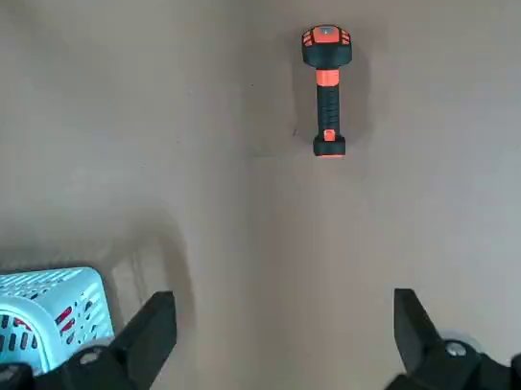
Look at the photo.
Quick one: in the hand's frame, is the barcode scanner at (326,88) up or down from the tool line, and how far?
Up 11.4cm.
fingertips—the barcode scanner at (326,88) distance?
About 40.1cm.
